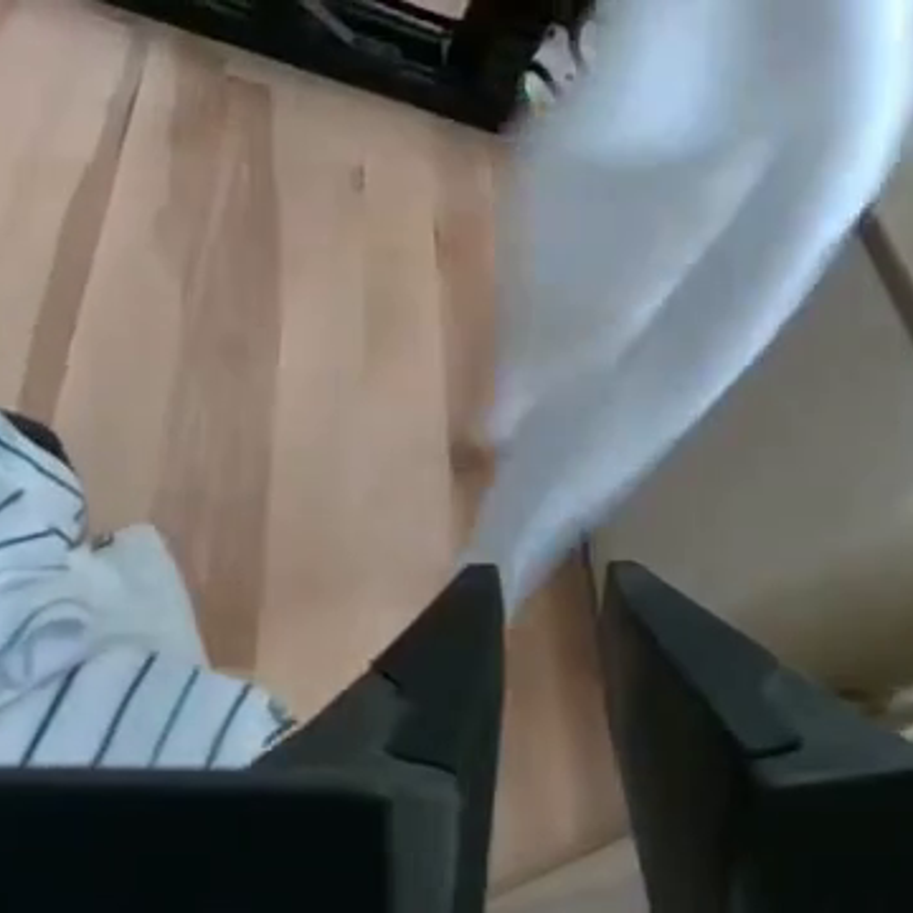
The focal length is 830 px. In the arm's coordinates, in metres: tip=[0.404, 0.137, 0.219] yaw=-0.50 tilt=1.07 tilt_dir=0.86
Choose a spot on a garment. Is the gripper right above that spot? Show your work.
Garment: at (29, 663)
Where the gripper would land: (253, 900)
Gap right in the image: about -0.083 m
Gap up in the image: about 0.050 m
Image right, in the arm's axes = (cos(yaw), sin(yaw)) = (cos(-0.50), sin(-0.50)) = (0.878, -0.479)
Image up, in the arm's axes = (-sin(yaw), cos(yaw)) = (0.479, 0.878)
Move = gap right * image right + gap up * image up = -0.083 * (0.878, -0.479) + 0.050 * (0.479, 0.878) = (-0.049, 0.084) m
Goal = tip + move = (0.404, 0.137) + (-0.049, 0.084) = (0.355, 0.221) m
Length of the move = sqrt((-0.049)^2 + 0.084^2) = 0.097 m
Lined up (within 0.02 m)? 0.097 >= 0.02, so no
